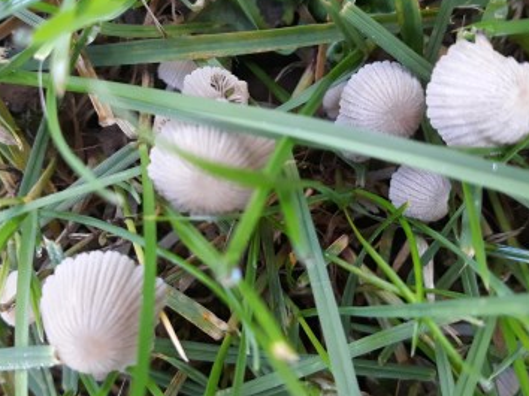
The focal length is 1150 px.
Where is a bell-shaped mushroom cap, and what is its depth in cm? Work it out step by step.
Pixel: (96, 311)
Opposite edges: (85, 372), (105, 251)
Apparent size = sqrt((105 - 85)**2 + (372 - 251)**2) = 123 px
Actual size ~ 1.3 cm
Distance from the camera = focal length * actual size / apparent size = 1150 * 1.3 / 123 = 12.2 cm
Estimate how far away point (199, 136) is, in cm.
12.0
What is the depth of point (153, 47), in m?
0.145
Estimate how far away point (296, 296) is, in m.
0.152
